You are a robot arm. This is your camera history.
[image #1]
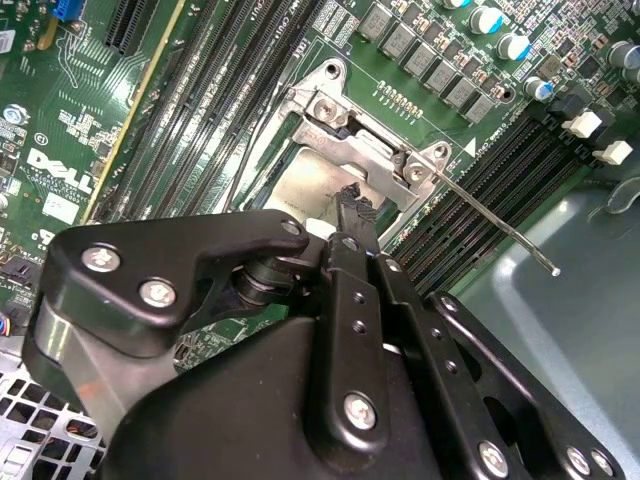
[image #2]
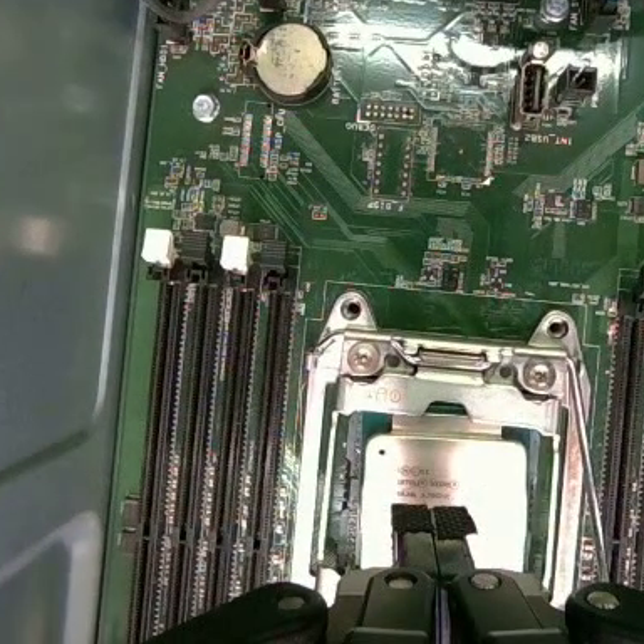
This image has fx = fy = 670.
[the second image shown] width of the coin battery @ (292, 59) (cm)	2.2
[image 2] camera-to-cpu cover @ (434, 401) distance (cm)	17.4
